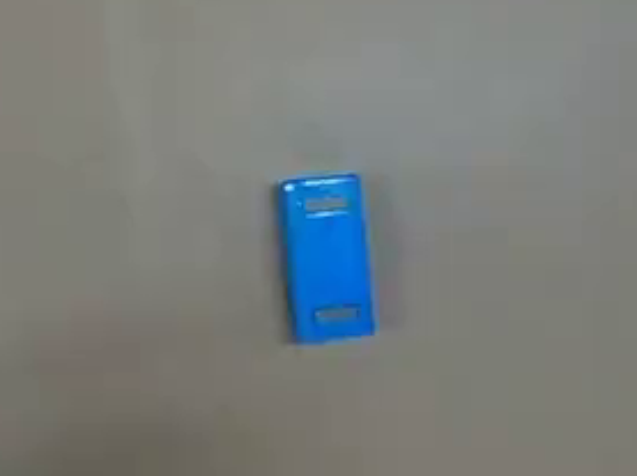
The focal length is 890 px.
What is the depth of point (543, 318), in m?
0.623
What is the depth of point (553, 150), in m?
0.619
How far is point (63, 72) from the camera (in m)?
0.613
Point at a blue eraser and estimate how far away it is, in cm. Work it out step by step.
Location: (325, 238)
Opposite edges: (317, 175), (335, 340)
Size in pixels = sqrt((335 - 317)^2 + (340 - 175)^2) = 166 px
Physical size: about 10.9 cm
Depth = focal length * physical size / size in pixels = 890 * 10.9 / 166 = 58.4 cm
